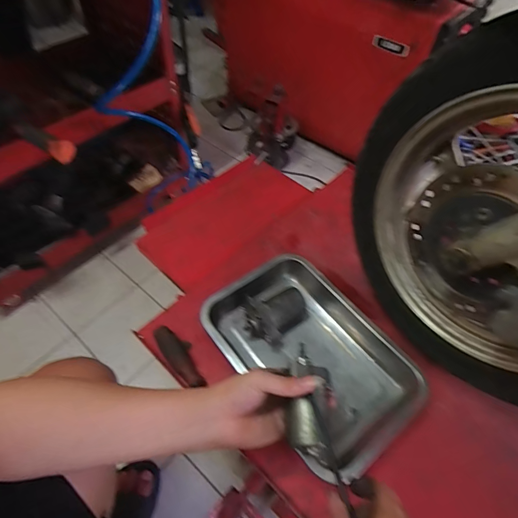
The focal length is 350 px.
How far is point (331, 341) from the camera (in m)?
0.506
